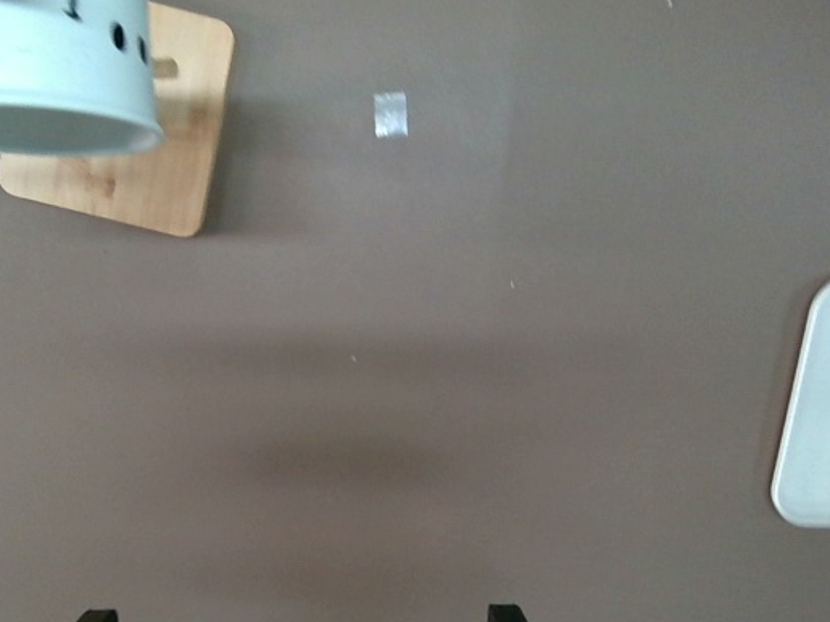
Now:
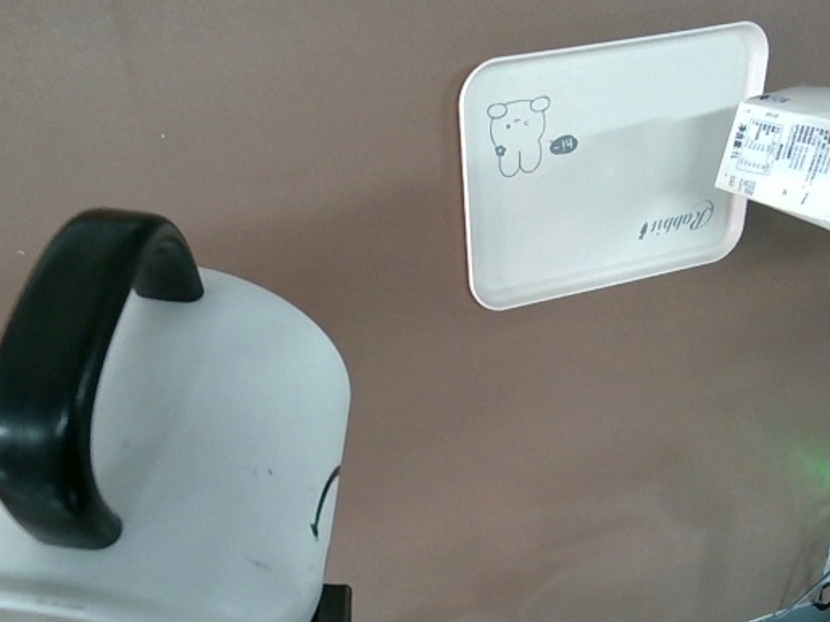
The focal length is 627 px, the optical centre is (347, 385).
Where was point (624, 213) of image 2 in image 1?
out of view
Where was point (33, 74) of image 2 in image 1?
[418, 210]
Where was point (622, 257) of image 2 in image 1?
out of view
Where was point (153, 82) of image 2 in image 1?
[518, 235]
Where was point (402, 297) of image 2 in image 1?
[693, 483]
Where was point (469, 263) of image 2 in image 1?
[776, 466]
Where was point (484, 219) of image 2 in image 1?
[804, 426]
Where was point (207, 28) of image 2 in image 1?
[582, 197]
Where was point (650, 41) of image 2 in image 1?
out of view
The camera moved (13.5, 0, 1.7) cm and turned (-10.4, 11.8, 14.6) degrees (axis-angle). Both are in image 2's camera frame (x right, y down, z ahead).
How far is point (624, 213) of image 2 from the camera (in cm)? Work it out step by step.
In image 1: out of view, so can't triangulate
Estimated depth ≈ 60.5 cm
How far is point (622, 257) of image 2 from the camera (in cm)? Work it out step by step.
In image 1: out of view, so can't triangulate
Estimated depth ≈ 62.3 cm
